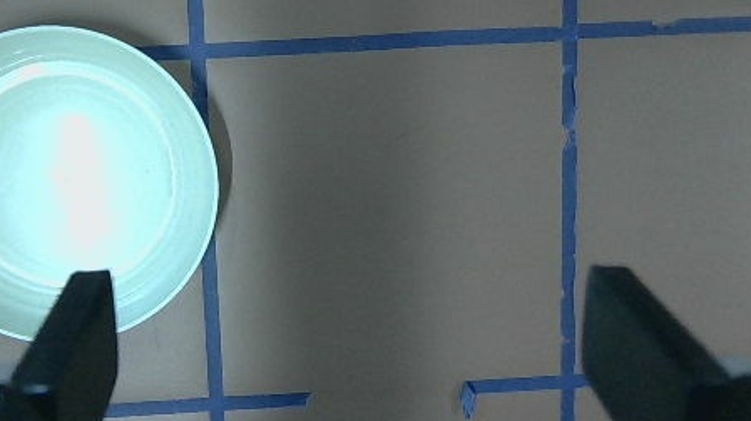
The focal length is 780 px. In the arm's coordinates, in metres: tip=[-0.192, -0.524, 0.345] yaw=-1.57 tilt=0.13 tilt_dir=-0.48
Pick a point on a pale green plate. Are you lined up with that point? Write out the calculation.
Pale green plate: pixel (56, 156)
Going straight down, the gripper lands at: (290, 114)
Gap right in the image ≈ -0.147 m
Gap up in the image ≈ -0.022 m
Image right, in the arm's axes = (cos(yaw), sin(yaw)) = (cos(-1.57), sin(-1.57)) = (0.001, -1.000)
Image up, in the arm's axes = (-sin(yaw), cos(yaw)) = (1.000, 0.001)
Move = gap right × image right + gap up × image up = -0.147 × (0.001, -1.000) + (-0.022) × (1.000, 0.001) = (-0.022, 0.147) m
New position = tip + move = (-0.192, -0.524) + (-0.022, 0.147) = (-0.214, -0.377) m
Distance to move = √((-0.022)² + 0.147²) = 0.149 m
Lined up (within 0.02 m)? 0.149 ≥ 0.02, so no
